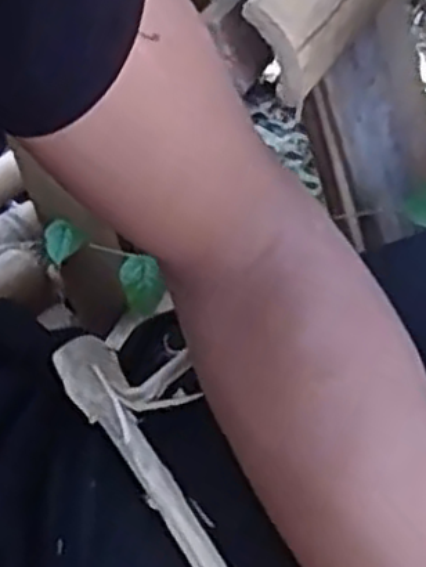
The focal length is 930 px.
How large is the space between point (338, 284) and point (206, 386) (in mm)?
70

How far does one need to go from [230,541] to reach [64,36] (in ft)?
0.718

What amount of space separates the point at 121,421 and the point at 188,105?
15.6 centimetres

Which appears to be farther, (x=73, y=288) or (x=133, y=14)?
(x=73, y=288)

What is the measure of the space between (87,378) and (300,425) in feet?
0.349

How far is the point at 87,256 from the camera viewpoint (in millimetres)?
641

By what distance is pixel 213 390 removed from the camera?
0.370m

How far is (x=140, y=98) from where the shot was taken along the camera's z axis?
0.272 m

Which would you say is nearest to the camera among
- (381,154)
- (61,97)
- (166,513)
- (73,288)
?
(61,97)

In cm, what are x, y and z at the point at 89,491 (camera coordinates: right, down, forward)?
(-5.4, 8.8, 41.2)

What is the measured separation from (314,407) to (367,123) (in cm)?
19.0

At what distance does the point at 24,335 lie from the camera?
437 mm

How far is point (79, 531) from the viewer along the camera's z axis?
41.1 centimetres

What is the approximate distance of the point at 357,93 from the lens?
0.462 metres

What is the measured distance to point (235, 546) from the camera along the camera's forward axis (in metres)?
0.383

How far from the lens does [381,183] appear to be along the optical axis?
0.479 m

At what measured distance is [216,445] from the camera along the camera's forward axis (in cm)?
39.2

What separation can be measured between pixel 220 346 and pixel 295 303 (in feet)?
0.130

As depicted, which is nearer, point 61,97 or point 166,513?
point 61,97

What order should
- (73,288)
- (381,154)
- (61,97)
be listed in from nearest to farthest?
1. (61,97)
2. (381,154)
3. (73,288)

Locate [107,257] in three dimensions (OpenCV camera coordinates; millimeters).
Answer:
(-73, -18, 642)

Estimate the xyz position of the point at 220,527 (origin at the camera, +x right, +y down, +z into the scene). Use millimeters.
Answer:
(2, 95, 385)
